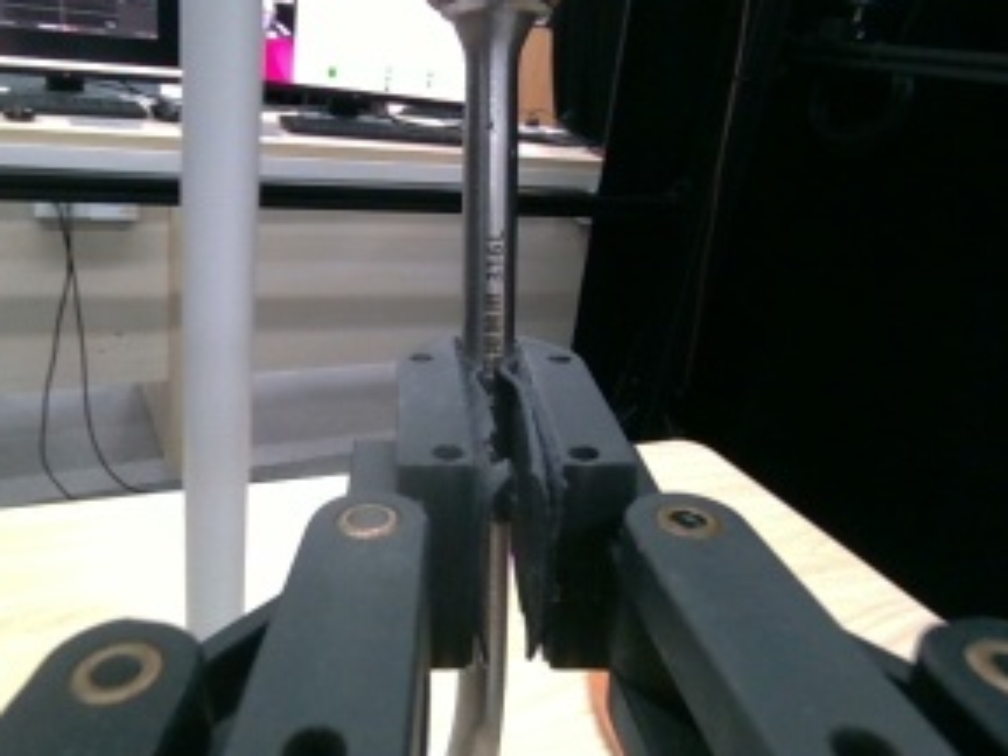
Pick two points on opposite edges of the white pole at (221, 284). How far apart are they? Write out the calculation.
Real span ≈ 1.7 cm
Edges: (183, 284), (249, 285)
Span in pixels = √((249 - 183)² + (285 - 284)²) = 66 px
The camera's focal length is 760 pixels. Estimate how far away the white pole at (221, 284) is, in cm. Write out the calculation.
Depth = focal length · real span / span in pixels = 760 · 1.7 / 66 = 19.6 cm
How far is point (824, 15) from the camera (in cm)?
120.9
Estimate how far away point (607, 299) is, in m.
1.413
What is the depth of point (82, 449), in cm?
170.3
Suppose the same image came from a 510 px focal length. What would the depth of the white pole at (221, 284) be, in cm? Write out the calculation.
Depth = focal length · real span / span in pixels = 510 · 1.7 / 66 = 13.1 cm
